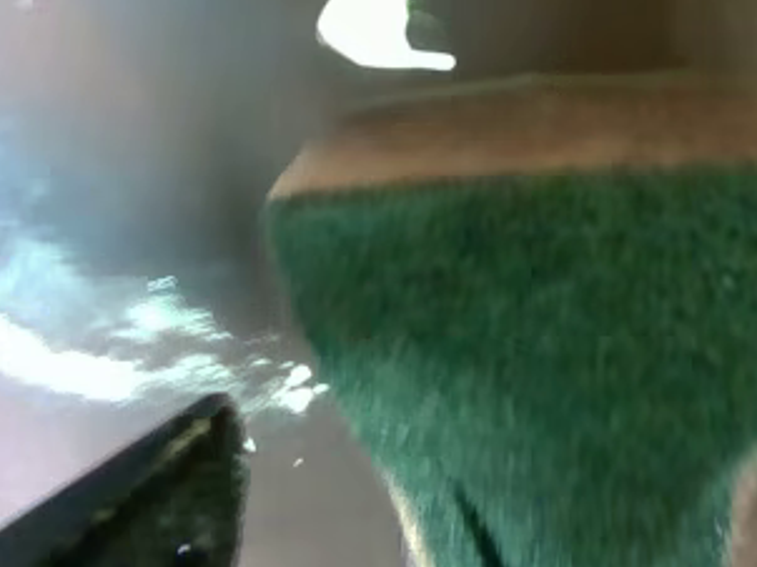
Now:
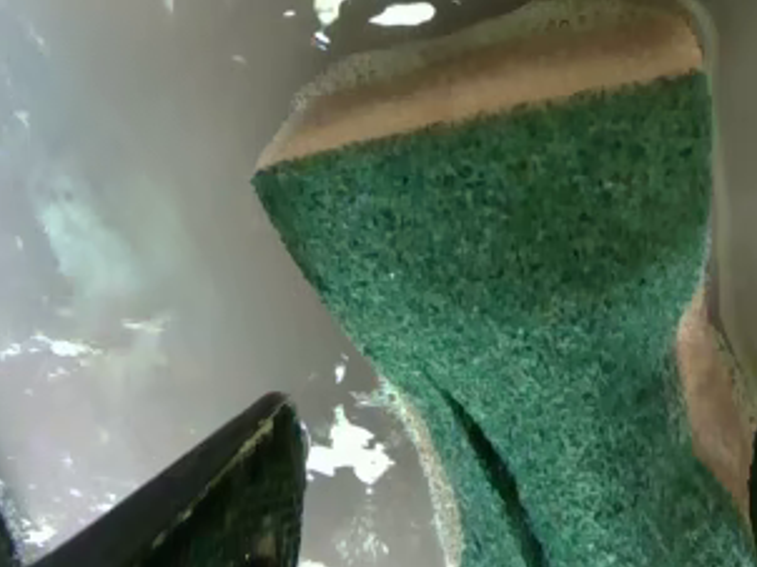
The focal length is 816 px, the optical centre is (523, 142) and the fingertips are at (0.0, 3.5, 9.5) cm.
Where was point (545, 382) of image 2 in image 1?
[591, 503]
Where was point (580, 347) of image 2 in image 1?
[642, 469]
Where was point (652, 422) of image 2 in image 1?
out of view
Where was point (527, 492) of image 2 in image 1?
out of view
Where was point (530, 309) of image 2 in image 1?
[592, 415]
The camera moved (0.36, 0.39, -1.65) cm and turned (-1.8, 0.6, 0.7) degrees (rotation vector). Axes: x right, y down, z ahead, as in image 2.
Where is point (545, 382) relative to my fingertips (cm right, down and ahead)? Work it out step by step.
Match in image 1: (591, 503)
Lens distortion: small
Corrected for the turn = (591, 503) rotated by (1.8, -0.6, -0.7) degrees = (586, 472)
Parallax in y = 472 - 382 = 90 px
Pixels from centre = 472 - 142 = 330 px
Depth = (focal length × move down - pixels from centre × move ahead) / parallax = (816 × 0.39 - 330 × (-1.65)) / 90 = (318.24 - (-544.5)) / 90 = 862.74 / 90 = 9.6 cm
Right of the camera = (x - centre x) × depth / focal length = (545 - 523) × 9.6 / 816 = 0.3 cm
Down from the camera = (y - centre y) × depth / focal length = (382 - 142) × 9.6 / 816 = 2.8 cm
Offset = (right, down, depth) - fingertips = (0.3, 2.8, 9.6) - (0.0, 3.5, 9.5) = (0.3, -0.7, 0.1) cm
Between the fingers? yes
